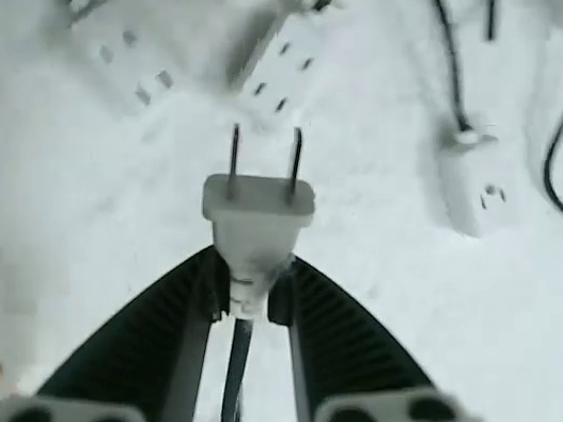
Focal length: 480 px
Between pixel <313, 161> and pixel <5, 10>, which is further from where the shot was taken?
Pixel <313, 161>
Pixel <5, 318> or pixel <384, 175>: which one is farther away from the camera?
Pixel <384, 175>
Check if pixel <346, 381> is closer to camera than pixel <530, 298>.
Yes
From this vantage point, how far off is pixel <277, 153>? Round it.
25 centimeters
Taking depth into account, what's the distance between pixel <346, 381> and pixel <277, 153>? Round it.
17 centimeters
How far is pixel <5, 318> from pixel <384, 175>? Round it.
20 centimeters
